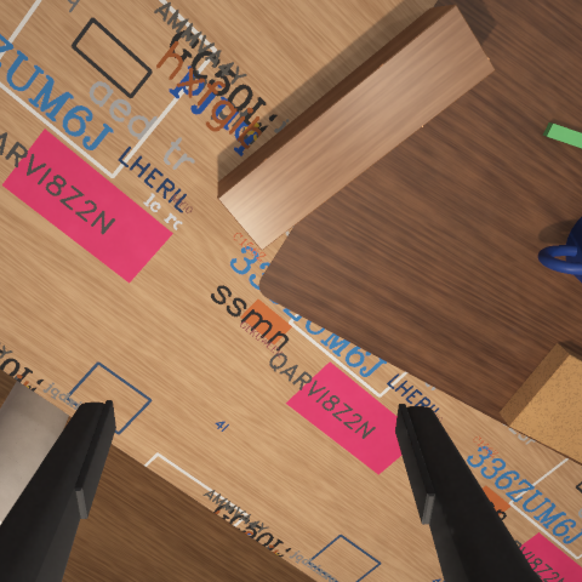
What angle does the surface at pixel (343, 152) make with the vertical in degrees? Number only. 90
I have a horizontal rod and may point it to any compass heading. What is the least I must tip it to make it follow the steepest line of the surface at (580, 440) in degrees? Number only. 0
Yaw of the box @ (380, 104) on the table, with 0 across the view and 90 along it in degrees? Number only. 37
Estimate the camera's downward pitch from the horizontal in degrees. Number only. 67
